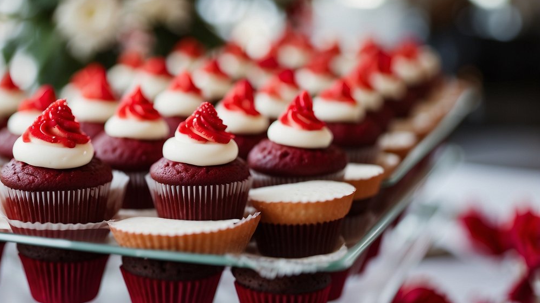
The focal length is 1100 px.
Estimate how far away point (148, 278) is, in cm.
56.9
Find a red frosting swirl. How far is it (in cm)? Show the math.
Location: (57, 126)
Endpoints: (32, 123), (89, 137)
Size in the image = sqrt((89 - 32)^2 + (137 - 123)^2) = 59 px
Real size: about 2.9 cm
Depth = focal length * real size / size in the image = 1100 * 2.9 / 59 = 54.1 cm
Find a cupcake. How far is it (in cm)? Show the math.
Location: (133, 145)
Endpoints: (133, 207), (135, 88)
Size in the image = sqrt((135 - 133)^2 + (207 - 88)^2) = 119 px
Real size: about 6.8 cm
Depth = focal length * real size / size in the image = 1100 * 6.8 / 119 = 62.9 cm
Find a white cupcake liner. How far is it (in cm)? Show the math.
Location: (200, 200)
Endpoints: (151, 197), (246, 200)
Size in the image = sqrt((246 - 151)^2 + (200 - 197)^2) = 95 px
Real size: about 4.8 cm
Depth = focal length * real size / size in the image = 1100 * 4.8 / 95 = 55.6 cm
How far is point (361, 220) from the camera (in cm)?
62.2
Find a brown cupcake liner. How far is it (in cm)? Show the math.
Location: (192, 239)
Endpoints: (117, 240), (252, 236)
Size in the image = sqrt((252 - 117)^2 + (240 - 236)^2) = 135 px
Real size: about 6.4 cm
Depth = focal length * real size / size in the image = 1100 * 6.4 / 135 = 52.1 cm
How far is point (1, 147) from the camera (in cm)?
65.9
